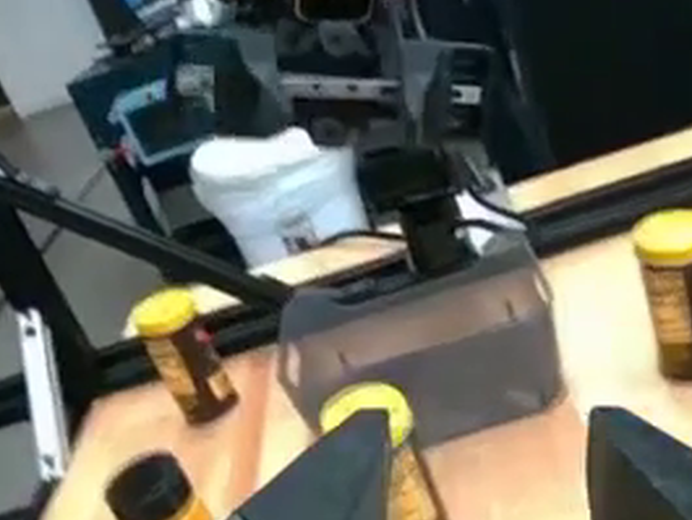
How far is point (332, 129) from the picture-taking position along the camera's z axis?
0.493 metres

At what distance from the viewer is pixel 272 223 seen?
7.592ft

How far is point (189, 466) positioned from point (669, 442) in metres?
0.616

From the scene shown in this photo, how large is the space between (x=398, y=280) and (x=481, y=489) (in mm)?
261

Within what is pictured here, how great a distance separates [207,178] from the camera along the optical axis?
2.293m

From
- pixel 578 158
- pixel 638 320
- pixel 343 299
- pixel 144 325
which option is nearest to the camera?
pixel 638 320

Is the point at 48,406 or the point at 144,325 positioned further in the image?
the point at 48,406

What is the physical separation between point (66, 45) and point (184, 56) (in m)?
4.424

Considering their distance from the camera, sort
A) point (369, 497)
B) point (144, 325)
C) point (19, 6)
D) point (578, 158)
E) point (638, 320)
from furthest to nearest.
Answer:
point (19, 6)
point (578, 158)
point (144, 325)
point (638, 320)
point (369, 497)

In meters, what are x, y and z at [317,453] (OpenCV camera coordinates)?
(-0.003, 0.021, 0.089)

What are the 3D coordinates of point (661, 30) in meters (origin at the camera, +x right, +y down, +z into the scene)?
(0.540, -0.391, 1.417)

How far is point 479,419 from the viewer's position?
578mm

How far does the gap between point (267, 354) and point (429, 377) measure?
0.258m

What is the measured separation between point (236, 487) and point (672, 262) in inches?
13.65

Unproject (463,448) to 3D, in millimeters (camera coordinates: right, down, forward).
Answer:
(82, 130, 572)

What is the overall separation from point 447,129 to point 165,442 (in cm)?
38.1

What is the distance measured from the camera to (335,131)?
494 millimetres

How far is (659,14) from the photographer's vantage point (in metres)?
1.407

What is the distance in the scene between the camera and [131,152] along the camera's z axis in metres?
2.672

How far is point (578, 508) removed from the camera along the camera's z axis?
487 millimetres

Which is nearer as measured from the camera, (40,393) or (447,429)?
(447,429)

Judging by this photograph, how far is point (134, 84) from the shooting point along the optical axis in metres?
2.572

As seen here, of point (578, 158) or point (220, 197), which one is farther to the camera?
point (220, 197)
